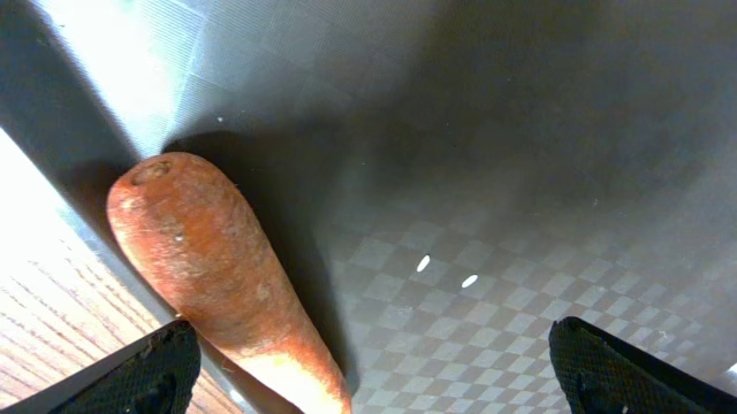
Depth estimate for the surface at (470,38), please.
The camera is 9.5 centimeters from the surface at (470,38).

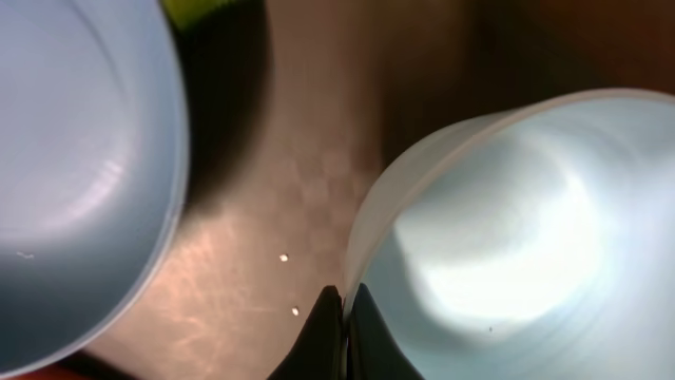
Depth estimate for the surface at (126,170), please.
The camera is 15.1 centimeters from the surface at (126,170).

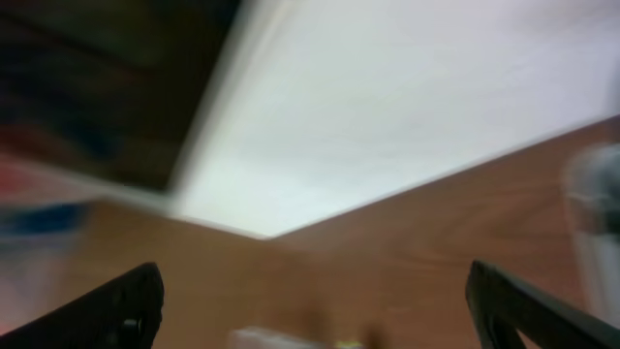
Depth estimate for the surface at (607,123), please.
The camera is 33.7 centimeters from the surface at (607,123).

